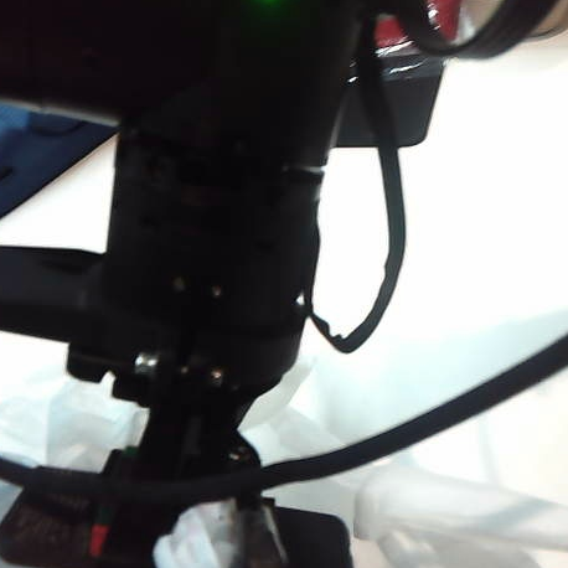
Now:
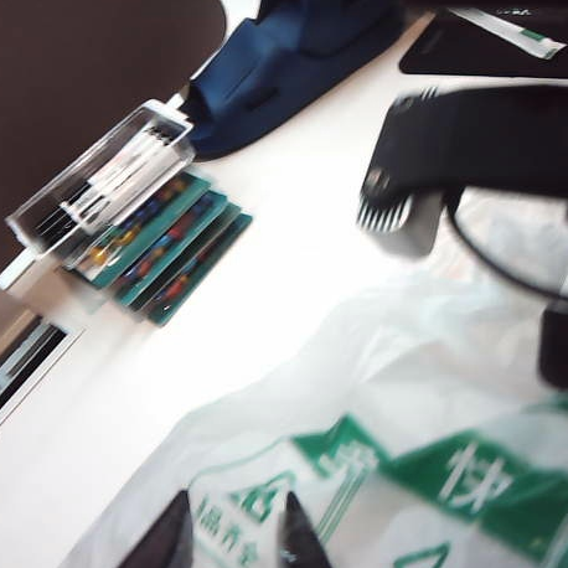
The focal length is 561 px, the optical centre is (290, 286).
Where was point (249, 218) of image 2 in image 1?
out of view
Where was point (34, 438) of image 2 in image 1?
out of view
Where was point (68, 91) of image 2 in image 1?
out of view
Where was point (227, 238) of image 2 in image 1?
out of view
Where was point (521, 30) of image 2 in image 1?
hidden
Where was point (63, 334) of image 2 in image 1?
out of view
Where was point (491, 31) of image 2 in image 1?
hidden
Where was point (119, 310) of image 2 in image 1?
out of view
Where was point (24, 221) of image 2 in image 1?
out of view
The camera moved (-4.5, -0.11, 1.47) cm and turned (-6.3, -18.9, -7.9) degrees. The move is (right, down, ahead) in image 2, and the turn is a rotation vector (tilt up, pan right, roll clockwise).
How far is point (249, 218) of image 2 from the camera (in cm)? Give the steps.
Match in image 1: out of view, so can't triangulate
Estimated depth ≈ 50.2 cm
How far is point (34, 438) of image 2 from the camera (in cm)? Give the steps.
Match in image 1: out of view, so can't triangulate
Estimated depth ≈ 45.1 cm
